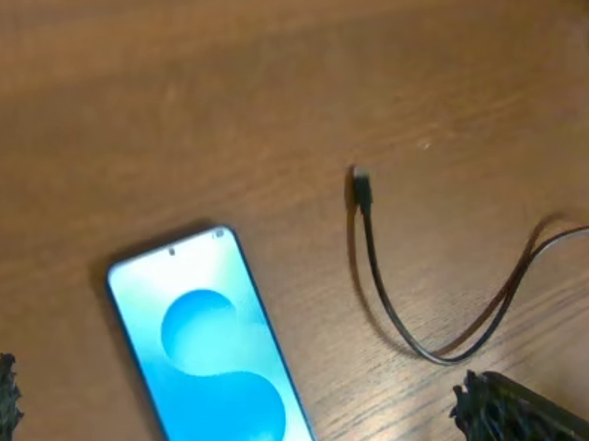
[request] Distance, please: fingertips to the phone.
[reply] 165 millimetres
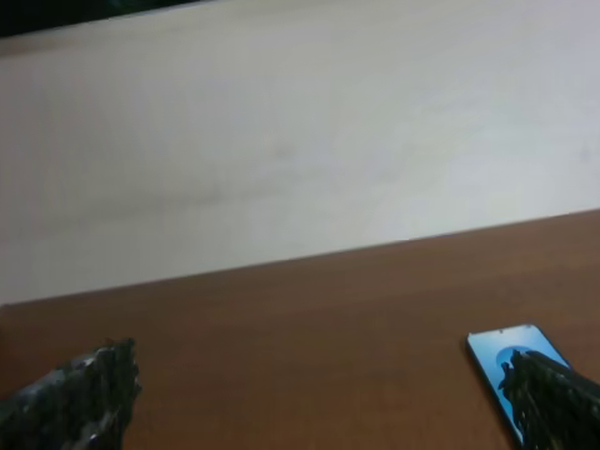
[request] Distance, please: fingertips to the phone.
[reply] 357 millimetres
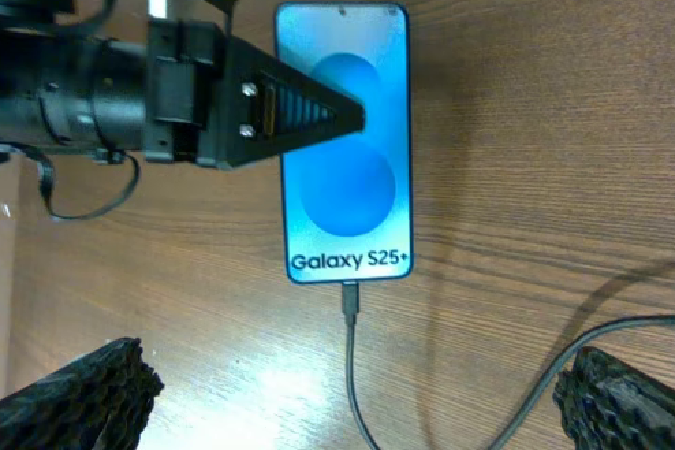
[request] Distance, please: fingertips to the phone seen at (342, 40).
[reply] 189 millimetres
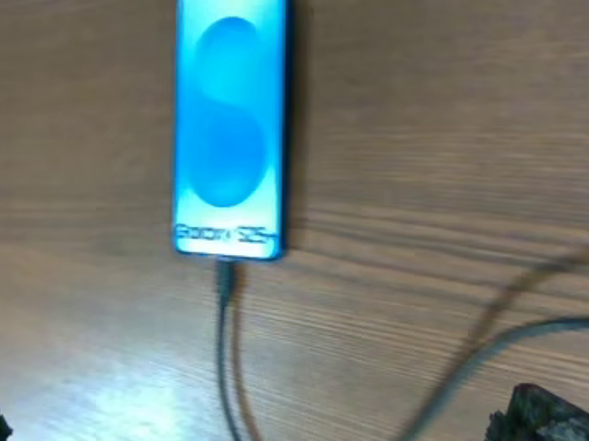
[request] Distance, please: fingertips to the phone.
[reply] 225 millimetres
